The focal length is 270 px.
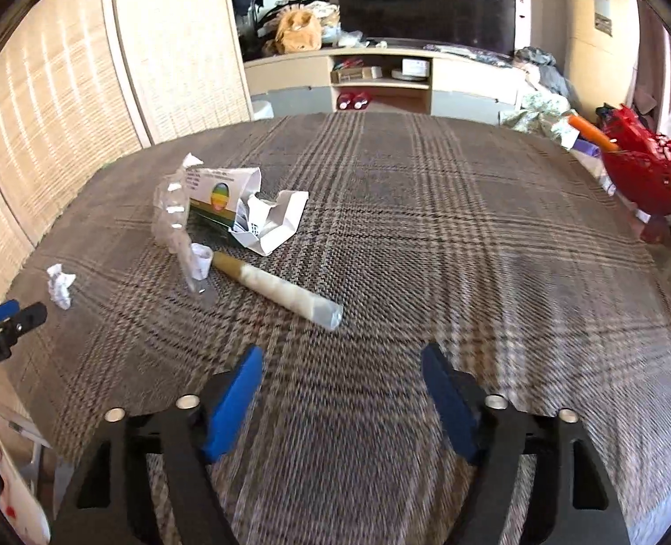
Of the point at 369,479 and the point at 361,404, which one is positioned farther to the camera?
the point at 361,404

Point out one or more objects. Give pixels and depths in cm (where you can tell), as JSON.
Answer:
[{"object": "red basket", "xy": [646, 169]}, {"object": "paper tube", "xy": [278, 287], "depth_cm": 15.4}, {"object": "rainbow logo", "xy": [220, 196], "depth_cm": 17.9}, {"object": "small paper ball", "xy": [61, 284]}]

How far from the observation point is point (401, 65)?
1.13 m

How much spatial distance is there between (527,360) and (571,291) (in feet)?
0.25

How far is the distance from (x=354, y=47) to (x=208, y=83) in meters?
0.79

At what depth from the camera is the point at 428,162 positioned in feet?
0.85

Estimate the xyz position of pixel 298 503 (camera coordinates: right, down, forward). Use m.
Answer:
(-0.017, 0.100, 0.087)

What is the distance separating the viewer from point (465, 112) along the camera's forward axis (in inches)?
43.24

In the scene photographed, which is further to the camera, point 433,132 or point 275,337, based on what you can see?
point 433,132

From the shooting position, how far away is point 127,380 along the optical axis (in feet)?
0.42

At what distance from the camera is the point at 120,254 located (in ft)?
0.70

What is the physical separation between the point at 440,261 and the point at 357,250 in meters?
0.06

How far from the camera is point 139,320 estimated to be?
0.16 metres

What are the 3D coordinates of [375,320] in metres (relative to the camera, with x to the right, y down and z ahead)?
(0.022, 0.026, 0.146)

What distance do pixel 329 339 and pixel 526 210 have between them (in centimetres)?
20.6

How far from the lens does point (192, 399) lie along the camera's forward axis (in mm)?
71

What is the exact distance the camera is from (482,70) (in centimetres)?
89.7

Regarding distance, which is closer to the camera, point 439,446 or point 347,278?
point 439,446
